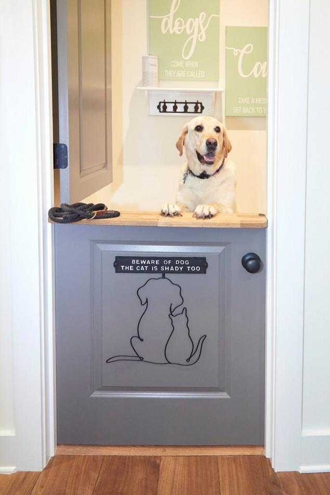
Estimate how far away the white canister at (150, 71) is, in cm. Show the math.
Endpoints: (150, 55), (150, 87)
Physical span ≈ 19.3 cm
Span in pixels = 87 - 55 = 32 px
Focal length ≈ 560 px
Depth = focal length * physical span / span in pixels = 560 * 19.3 / 32 = 337.8 cm
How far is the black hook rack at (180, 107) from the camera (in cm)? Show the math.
Endpoints: (156, 106), (204, 107)
Physical span ≈ 29.6 cm
Span in pixels = sqrt((204 - 156)^2 + (107 - 106)^2) = 48 px
Depth = focal length * physical span / span in pixels = 560 * 29.6 / 48 = 345.3 cm
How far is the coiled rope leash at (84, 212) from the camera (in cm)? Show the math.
Endpoints: (48, 217), (119, 212)
Physical span ≈ 24.4 cm
Span in pixels = sqrt((119 - 48)^2 + (217 - 212)^2) = 71 px
Depth = focal length * physical span / span in pixels = 560 * 24.4 / 71 = 192.5 cm
